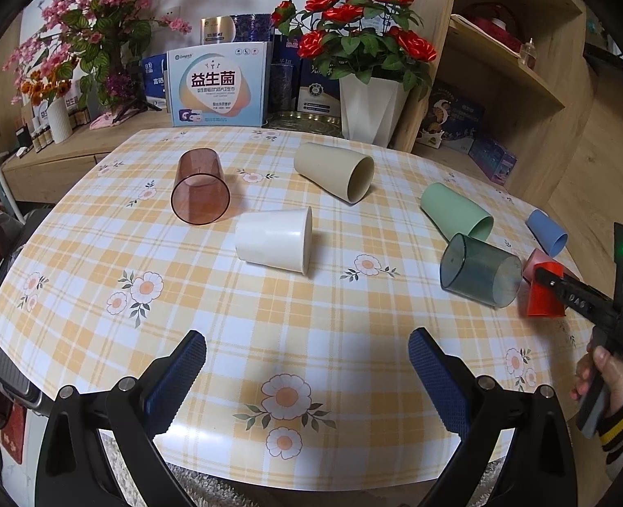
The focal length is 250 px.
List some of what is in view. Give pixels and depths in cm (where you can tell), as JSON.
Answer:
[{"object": "wooden shelf", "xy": [503, 89]}, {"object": "checked table", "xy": [266, 321], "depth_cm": 21.6}, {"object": "red cup", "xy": [544, 294]}, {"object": "printed box", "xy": [217, 91], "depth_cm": 51.5}]

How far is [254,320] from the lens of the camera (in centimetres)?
21.6

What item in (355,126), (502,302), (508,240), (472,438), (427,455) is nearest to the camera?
(472,438)

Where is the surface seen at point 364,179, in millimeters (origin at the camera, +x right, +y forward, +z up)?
(79, 358, 110)

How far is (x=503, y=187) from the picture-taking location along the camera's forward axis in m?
0.626

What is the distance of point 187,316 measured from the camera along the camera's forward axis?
206mm

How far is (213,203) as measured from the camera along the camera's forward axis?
0.274 m

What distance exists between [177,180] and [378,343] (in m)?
0.270

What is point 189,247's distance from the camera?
260 millimetres

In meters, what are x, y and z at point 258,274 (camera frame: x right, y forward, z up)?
(-0.053, 0.249, -0.021)

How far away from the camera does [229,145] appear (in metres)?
0.441

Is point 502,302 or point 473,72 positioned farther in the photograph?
point 473,72

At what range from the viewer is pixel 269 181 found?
0.367m

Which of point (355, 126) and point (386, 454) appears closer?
point (386, 454)

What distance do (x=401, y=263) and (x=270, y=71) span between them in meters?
0.638

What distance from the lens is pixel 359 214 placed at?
340 millimetres

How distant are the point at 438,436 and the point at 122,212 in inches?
18.09

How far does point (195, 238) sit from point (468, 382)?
0.938ft
